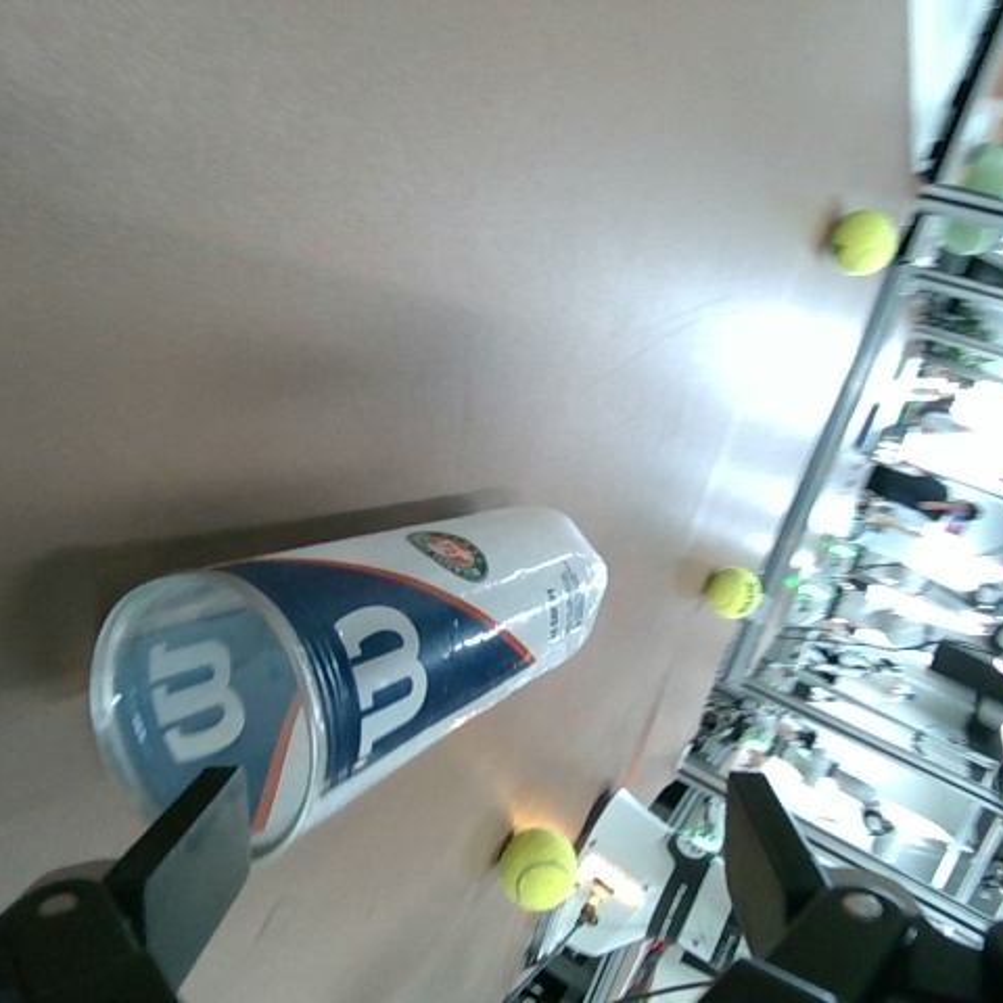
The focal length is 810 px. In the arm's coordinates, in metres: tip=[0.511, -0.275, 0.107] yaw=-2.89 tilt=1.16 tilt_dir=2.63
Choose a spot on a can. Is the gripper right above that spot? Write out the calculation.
Can: at (366, 678)
Spot straight below the gripper: (254, 680)
Offset right in the picture ≈ 0.021 m
Offset up in the picture ≈ -0.016 m
Picture right, in the arm's axes = (cos(yaw), sin(yaw)) = (cos(-2.89), sin(-2.89)) = (-0.969, -0.249)
Picture up, in the arm's axes = (-sin(yaw), cos(yaw)) = (0.249, -0.969)
Move = offset right × picture right + offset up × picture up = 0.021 × (-0.969, -0.249) + (-0.016) × (0.249, -0.969) = (-0.024, 0.010) m
Target = tip + move = (0.511, -0.275) + (-0.024, 0.010) = (0.487, -0.265) m
Distance to move = √((-0.024)² + 0.010²) = 0.026 m
Lined up (within 0.02 m)? 0.026 ≥ 0.02, so no
